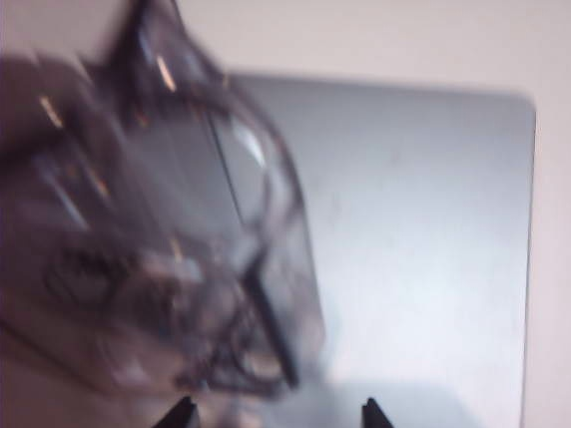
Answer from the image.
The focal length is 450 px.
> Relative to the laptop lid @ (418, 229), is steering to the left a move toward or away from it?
Away from.
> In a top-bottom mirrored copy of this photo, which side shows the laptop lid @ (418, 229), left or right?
Right.
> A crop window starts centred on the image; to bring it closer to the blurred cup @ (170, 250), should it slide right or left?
Left.
